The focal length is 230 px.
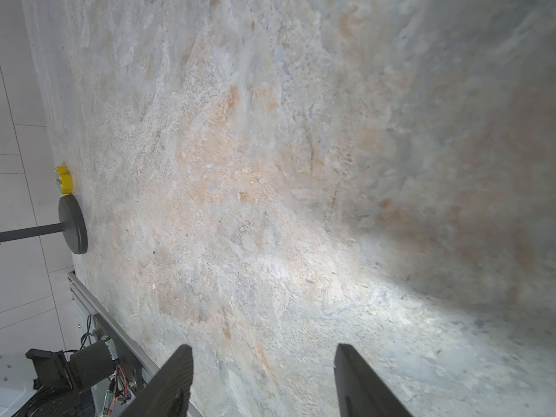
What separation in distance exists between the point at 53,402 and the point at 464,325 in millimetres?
538

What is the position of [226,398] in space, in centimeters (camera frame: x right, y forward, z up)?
(-5.3, 23.2, -18.3)

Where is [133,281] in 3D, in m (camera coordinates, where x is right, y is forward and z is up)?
(-0.213, 0.330, -0.100)

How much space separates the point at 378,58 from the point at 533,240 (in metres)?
0.090

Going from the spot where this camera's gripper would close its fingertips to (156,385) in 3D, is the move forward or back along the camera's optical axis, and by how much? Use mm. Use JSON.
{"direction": "back", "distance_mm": 27}

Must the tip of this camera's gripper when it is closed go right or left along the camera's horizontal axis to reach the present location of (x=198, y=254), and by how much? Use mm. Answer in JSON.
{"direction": "left", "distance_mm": 73}

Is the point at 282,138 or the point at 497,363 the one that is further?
the point at 282,138

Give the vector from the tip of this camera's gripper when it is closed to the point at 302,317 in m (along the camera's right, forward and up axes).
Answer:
(0.021, 0.065, -0.015)

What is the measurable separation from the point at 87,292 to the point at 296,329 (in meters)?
0.598

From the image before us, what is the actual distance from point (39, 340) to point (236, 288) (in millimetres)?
769

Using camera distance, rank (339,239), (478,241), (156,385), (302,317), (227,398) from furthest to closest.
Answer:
1. (227,398)
2. (302,317)
3. (339,239)
4. (478,241)
5. (156,385)

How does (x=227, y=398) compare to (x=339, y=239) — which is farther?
(x=227, y=398)

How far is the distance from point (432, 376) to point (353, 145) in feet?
0.370

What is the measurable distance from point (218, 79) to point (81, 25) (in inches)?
10.73

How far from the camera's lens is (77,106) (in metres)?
0.349

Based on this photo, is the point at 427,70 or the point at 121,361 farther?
the point at 121,361

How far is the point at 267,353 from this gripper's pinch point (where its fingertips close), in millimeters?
107

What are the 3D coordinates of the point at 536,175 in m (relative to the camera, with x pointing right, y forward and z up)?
(0.090, 0.087, 0.011)

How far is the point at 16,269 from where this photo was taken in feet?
1.742

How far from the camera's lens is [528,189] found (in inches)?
3.49

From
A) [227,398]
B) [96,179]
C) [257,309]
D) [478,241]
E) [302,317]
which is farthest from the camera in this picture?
[96,179]

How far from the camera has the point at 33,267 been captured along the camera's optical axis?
556 mm

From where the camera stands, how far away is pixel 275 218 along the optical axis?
158 millimetres

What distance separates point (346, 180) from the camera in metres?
0.126

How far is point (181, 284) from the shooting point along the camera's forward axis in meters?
0.248

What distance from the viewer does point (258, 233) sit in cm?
16.9

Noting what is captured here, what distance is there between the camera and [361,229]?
0.125 m
